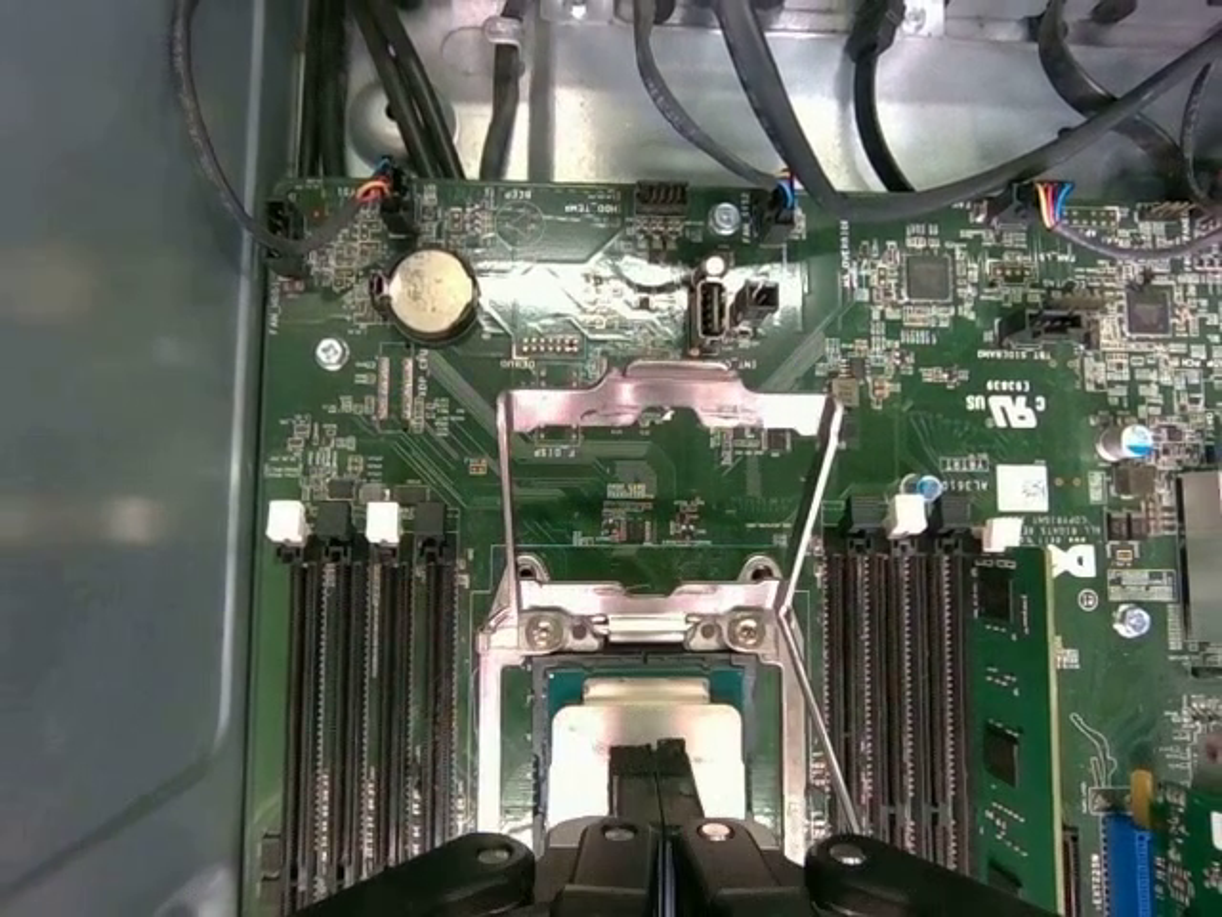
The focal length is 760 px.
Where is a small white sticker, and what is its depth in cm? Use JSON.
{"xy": [1020, 482], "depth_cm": 18.6}
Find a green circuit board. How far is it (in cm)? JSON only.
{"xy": [892, 316], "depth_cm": 18.9}
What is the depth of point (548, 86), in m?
0.204
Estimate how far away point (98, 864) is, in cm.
12.1
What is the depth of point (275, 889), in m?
0.167
